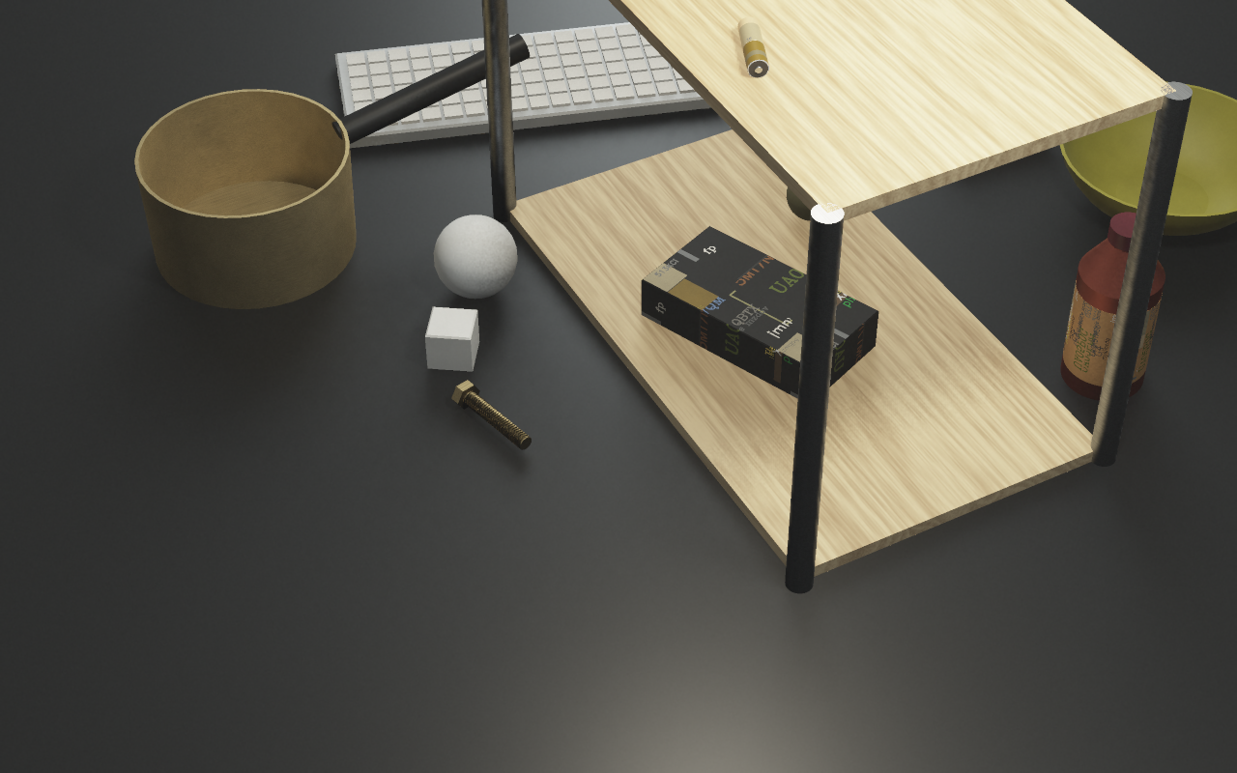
[request] Straight-line distance, the ball seen at [475, 256] to the cube seen at [452, 339] in metres? Number only.
[reply] 0.08
[request] Straight-line distance, the battery seen at [753, 47] to the box seen at [749, 309] in metres? Number only.
[reply] 0.31
[request] Straight-line distance, pixel [445, 235] to pixel [160, 252] in metres? Number only.
[reply] 0.23
[request] Straight-line distance, pixel [218, 559] to pixel [1092, 723] in metres? Number only.
[reply] 0.61
[request] Straight-line distance, pixel [654, 71] to pixel [769, 543] in metres? Number only.
[reply] 0.57
[request] i need the depth for pixel [654, 71]
(in metres) Number only.
[reply] 1.99
[request] Camera-to-ball seen at [475, 256] range in metres? Number only.
[reply] 1.74
[request] Give me the range from the camera to the battery seen at [753, 47]. (in metres) Number only.
[reply] 1.44
